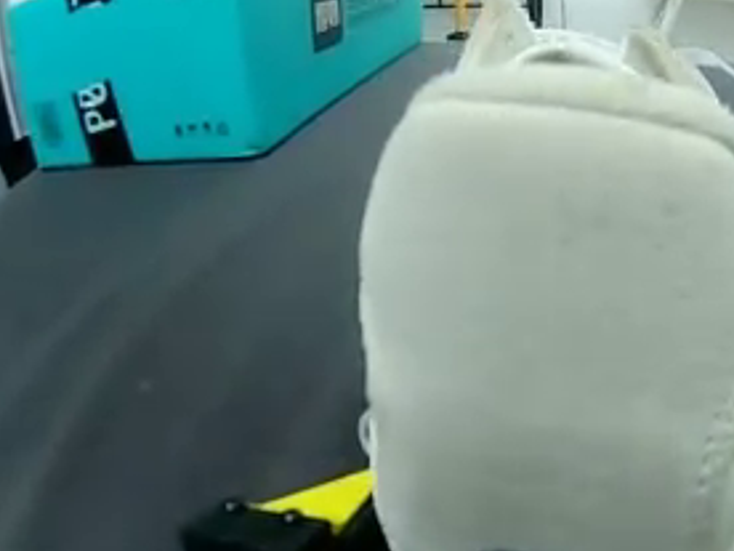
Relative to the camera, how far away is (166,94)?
381 mm

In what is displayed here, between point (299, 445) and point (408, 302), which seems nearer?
point (408, 302)

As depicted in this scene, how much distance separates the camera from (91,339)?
0.240 meters

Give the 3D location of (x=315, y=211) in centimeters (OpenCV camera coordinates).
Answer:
(-2.9, -3.4, 30.5)

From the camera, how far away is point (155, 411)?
7.69 inches

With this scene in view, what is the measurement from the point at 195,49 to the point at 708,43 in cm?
309.1

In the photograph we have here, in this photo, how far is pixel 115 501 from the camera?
6.42 inches

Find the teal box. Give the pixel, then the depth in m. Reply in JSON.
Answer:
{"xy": [216, 41], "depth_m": 0.345}

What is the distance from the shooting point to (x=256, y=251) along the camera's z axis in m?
0.278

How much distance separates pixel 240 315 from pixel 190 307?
2.9cm

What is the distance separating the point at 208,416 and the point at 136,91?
298 millimetres

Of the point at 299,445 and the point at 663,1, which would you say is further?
the point at 663,1

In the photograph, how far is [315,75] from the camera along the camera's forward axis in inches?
17.17

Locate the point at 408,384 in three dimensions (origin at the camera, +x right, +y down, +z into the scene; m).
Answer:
(0.005, 0.013, 0.066)

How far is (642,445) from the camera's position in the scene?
2.15 inches

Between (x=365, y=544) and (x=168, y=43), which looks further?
(x=168, y=43)

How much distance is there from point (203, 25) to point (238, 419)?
27.0 centimetres

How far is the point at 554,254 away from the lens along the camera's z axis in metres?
0.056
